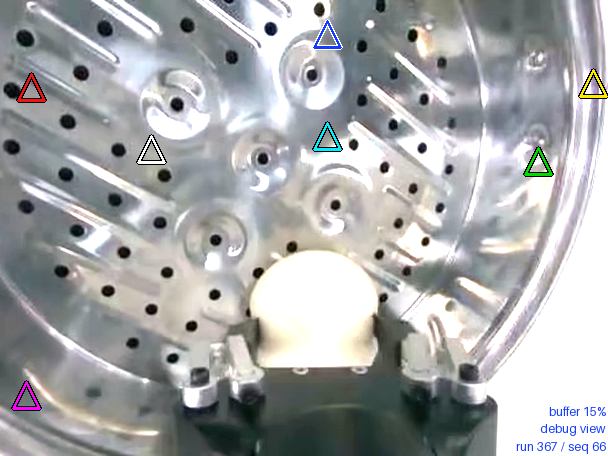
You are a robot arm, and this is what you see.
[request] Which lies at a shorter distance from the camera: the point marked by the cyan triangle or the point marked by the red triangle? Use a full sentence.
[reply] Looking at the point marked by the cyan triangle and the point marked by the red triangle, the camera sits closer to the point marked by the red triangle.
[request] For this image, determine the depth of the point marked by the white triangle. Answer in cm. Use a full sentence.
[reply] The point marked by the white triangle appears at a camera distance of 20.4 cm.
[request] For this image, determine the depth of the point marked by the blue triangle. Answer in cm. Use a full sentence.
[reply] In camera coordinates, the point marked by the blue triangle has a depth of 21.7 cm.
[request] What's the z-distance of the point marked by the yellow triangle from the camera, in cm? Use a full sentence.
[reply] The point marked by the yellow triangle appears at a camera distance of 18.3 cm.
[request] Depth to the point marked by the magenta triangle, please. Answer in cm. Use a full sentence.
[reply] The photo places the point marked by the magenta triangle at a depth of 16.3 cm.
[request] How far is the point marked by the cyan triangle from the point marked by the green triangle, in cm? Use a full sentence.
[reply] The point marked by the cyan triangle and the point marked by the green triangle are 11.5 cm apart.
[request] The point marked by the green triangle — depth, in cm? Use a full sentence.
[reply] Along the camera's viewing axis, the point marked by the green triangle is 22.1 cm out.
